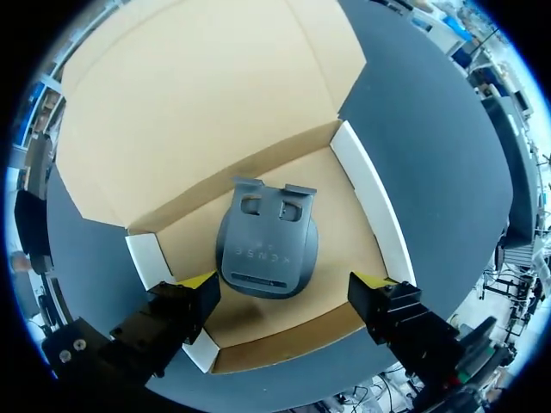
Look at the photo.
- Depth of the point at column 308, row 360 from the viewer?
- Roughly 14.6 cm.
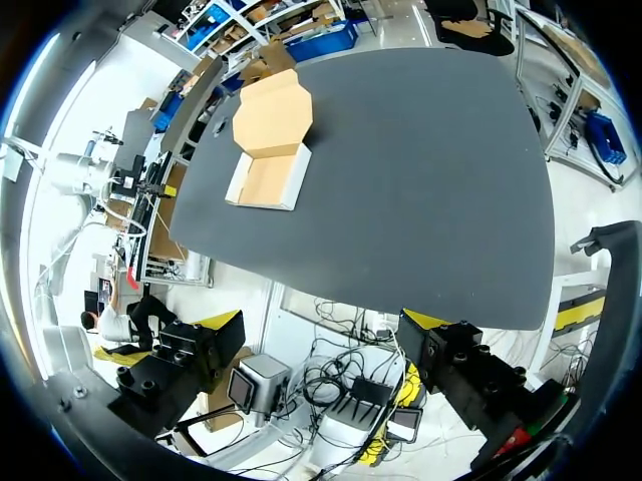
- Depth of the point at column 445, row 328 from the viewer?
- Roughly 7.9 cm.
